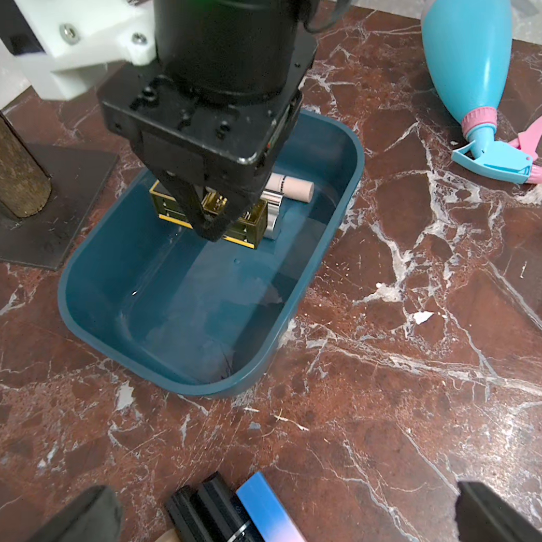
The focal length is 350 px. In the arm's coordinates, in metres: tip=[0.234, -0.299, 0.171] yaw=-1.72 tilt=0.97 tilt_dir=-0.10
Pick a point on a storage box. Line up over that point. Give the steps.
Storage box: at (193, 307)
Going straight down, the gripper lands at: (301, 504)
Error right in the image ≈ -0.090 m
Error up in the image ≈ 0.142 m
Image right, in the arm's axes = (cos(yaw), sin(yaw)) = (cos(-1.72), sin(-1.72)) = (-0.149, -0.989)
Image up, in the arm's axes = (-sin(yaw), cos(yaw)) = (0.989, -0.149)
Move = error right * image right + error up * image up = -0.090 * (-0.149, -0.989) + 0.142 * (0.989, -0.149) = (0.154, 0.068) m
New position = tip + move = (0.234, -0.299) + (0.154, 0.068) = (0.388, -0.231) m
Distance to move = sqrt(0.154^2 + 0.068^2) = 0.168 m
Already lined up (within 0.02 m)? 0.168 >= 0.02, so no
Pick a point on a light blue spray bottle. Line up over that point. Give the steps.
Light blue spray bottle: at (472, 65)
Going straight down, the gripper lands at: (301, 504)
Error right in the image ≈ 0.179 m
Error up in the image ≈ 0.356 m
Image right, in the arm's axes = (cos(yaw), sin(yaw)) = (cos(-1.72), sin(-1.72)) = (-0.149, -0.989)
Image up, in the arm's axes = (-sin(yaw), cos(yaw)) = (0.989, -0.149)
Move = error right * image right + error up * image up = 0.179 * (-0.149, -0.989) + 0.356 * (0.989, -0.149) = (0.325, -0.230) m
New position = tip + move = (0.234, -0.299) + (0.325, -0.230) = (0.559, -0.529) m
Distance to move = sqrt(0.325^2 + (-0.230)^2) = 0.398 m
Already lined up (within 0.02 m)? 0.398 >= 0.02, so no
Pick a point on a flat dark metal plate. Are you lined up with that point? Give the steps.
Flat dark metal plate: at (31, 221)
Going straight down, the gripper lands at: (301, 504)
Error right in the image ≈ -0.269 m
Error up in the image ≈ 0.239 m
Image right, in the arm's axes = (cos(yaw), sin(yaw)) = (cos(-1.72), sin(-1.72)) = (-0.149, -0.989)
Image up, in the arm's axes = (-sin(yaw), cos(yaw)) = (0.989, -0.149)
Move = error right * image right + error up * image up = -0.269 * (-0.149, -0.989) + 0.239 * (0.989, -0.149) = (0.276, 0.230) m
New position = tip + move = (0.234, -0.299) + (0.276, 0.230) = (0.510, -0.069) m
Distance to move = sqrt(0.276^2 + 0.230^2) = 0.359 m
Lined up (within 0.02 m)? 0.359 >= 0.02, so no
